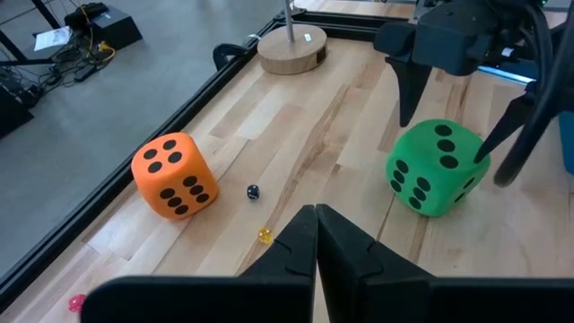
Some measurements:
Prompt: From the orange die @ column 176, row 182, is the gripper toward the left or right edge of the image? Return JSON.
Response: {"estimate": "right"}

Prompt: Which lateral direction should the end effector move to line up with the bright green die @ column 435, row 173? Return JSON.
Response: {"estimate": "right"}

